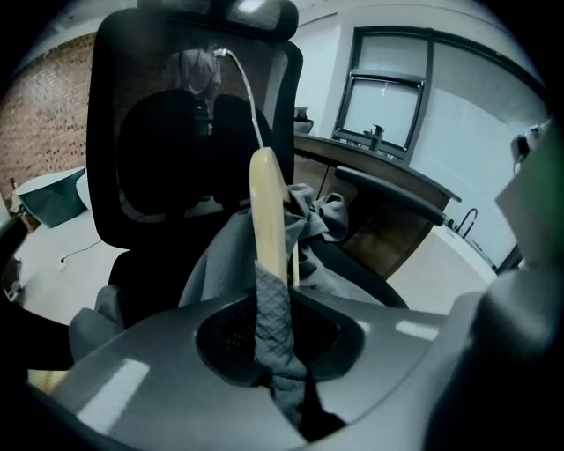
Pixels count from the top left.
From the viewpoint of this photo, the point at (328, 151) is 42 cm away.
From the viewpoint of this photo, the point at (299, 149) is 53 cm away.
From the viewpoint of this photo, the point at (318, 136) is 140 cm away.
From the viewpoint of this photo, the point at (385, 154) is 110 cm away.
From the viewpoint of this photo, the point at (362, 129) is 124 cm away.
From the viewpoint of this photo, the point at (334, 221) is 31 cm away.
